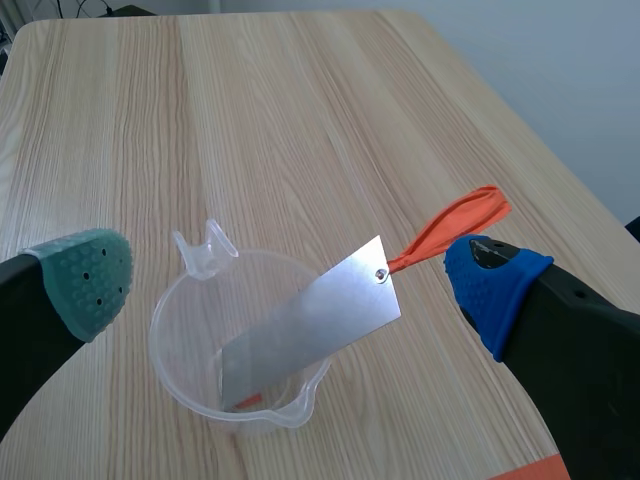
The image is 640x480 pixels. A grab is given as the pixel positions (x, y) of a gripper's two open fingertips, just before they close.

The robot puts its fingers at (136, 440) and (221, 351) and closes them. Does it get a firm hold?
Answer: Yes

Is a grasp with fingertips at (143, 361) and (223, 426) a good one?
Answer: No

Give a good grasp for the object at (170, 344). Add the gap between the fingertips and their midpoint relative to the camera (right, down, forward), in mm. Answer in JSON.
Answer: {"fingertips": [[147, 396], [199, 364]], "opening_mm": 30, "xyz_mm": [-81, 76, 208]}

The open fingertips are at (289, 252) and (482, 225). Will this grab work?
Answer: Yes

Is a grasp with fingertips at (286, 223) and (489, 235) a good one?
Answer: Yes

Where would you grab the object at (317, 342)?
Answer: [[288, 281], [343, 383]]

